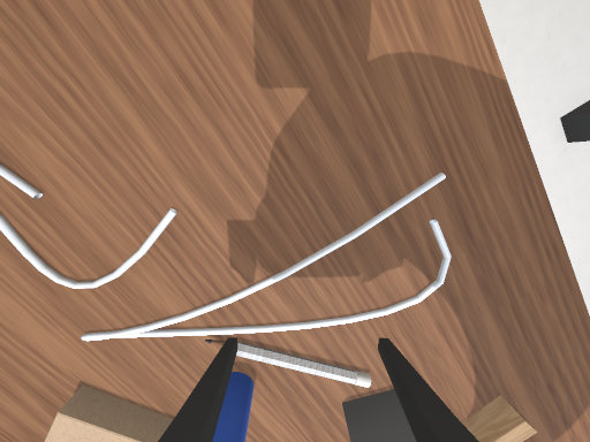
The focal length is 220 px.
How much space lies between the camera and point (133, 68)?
13.7 centimetres

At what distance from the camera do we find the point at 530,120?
0.85m

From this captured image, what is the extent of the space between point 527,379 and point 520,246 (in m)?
0.14

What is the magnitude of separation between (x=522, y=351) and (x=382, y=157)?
0.744 ft

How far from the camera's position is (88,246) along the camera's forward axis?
0.17 meters

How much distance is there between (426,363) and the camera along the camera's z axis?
201mm

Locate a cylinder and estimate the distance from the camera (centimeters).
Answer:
(235, 410), 16.8 centimeters

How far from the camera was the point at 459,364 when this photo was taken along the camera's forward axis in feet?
0.66

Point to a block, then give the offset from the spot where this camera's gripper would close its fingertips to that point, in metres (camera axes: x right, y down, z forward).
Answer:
(377, 419), offset (0.063, 0.100, 0.059)

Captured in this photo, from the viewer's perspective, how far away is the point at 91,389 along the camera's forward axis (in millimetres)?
196

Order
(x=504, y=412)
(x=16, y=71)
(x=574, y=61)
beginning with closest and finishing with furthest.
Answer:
1. (x=16, y=71)
2. (x=504, y=412)
3. (x=574, y=61)

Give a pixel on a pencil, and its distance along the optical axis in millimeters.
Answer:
[299, 363], 187 millimeters

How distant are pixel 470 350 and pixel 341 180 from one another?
19.9cm

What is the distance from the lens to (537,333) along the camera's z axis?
19.6 centimetres

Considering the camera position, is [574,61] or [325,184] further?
[574,61]

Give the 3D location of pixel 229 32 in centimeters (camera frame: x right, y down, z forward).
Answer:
(-4.0, -11.5, 13.3)

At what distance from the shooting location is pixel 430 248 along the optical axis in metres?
0.17

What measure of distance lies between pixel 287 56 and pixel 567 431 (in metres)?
0.44

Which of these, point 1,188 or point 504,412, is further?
point 504,412

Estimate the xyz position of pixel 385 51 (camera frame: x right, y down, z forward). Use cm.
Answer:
(5.7, -10.8, 13.8)
